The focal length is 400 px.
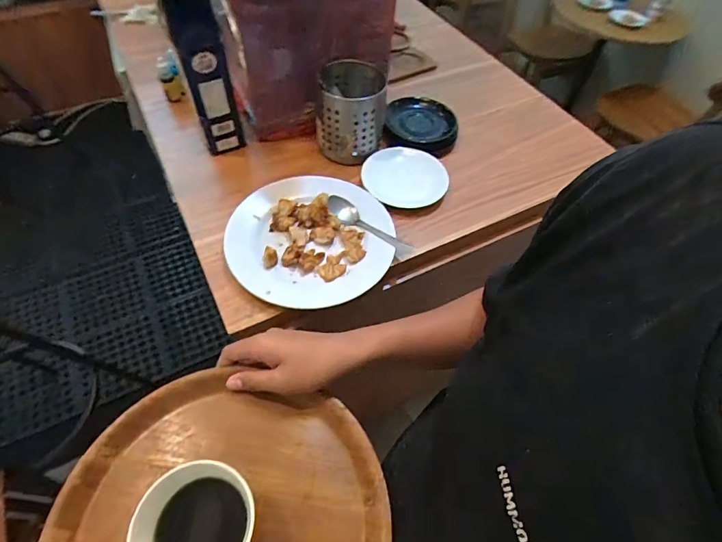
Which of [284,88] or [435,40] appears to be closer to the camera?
[284,88]

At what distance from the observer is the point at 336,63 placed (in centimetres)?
66.6

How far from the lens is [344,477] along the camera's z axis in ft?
1.311

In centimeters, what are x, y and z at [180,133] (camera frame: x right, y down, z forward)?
(-33.6, -25.6, 74.1)

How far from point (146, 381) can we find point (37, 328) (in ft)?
1.756

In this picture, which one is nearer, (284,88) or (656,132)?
(284,88)

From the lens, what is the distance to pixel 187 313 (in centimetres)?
161.2

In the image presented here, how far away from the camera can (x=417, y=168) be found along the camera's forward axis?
27.69 inches

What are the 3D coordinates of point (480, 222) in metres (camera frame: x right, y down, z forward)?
(0.197, -0.080, 0.655)

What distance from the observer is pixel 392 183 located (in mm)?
702

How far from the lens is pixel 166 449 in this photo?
0.402 m

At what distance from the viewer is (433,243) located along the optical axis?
0.625 metres

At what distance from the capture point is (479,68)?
0.900m

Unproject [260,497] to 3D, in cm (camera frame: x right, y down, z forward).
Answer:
(-9.6, 21.7, 38.1)

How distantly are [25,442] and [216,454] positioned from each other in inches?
56.20

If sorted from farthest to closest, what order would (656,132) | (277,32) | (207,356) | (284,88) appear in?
(656,132) > (207,356) > (284,88) > (277,32)

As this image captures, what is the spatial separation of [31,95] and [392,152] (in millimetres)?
2314

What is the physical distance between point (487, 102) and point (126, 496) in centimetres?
88.9

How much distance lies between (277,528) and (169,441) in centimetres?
14.0

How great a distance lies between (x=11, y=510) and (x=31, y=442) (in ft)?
1.130

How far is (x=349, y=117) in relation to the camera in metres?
0.641

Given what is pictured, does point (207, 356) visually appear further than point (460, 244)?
Yes

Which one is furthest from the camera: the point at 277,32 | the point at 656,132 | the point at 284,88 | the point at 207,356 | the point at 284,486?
the point at 656,132
